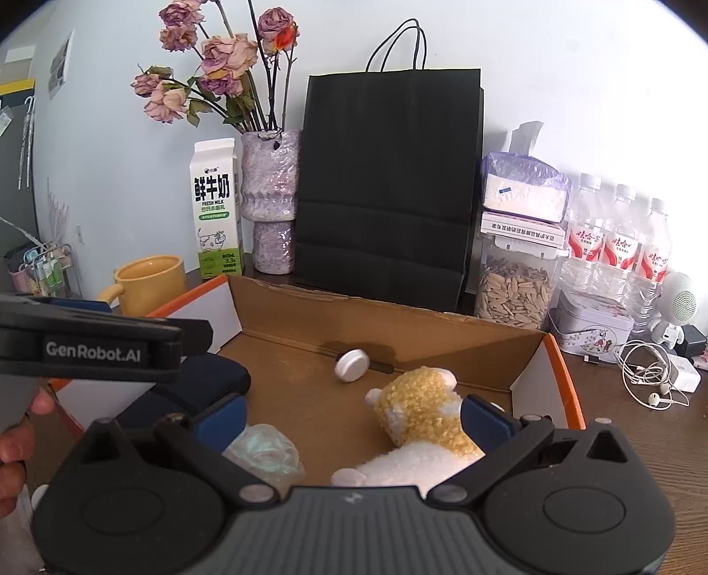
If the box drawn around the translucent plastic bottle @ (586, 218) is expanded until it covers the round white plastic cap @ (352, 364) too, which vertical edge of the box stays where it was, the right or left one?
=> Right.
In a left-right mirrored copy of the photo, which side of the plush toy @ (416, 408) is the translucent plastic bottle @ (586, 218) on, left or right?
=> Left.
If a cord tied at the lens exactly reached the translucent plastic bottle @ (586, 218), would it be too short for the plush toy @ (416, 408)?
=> No.
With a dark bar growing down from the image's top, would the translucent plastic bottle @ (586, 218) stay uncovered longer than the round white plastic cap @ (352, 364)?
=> No.
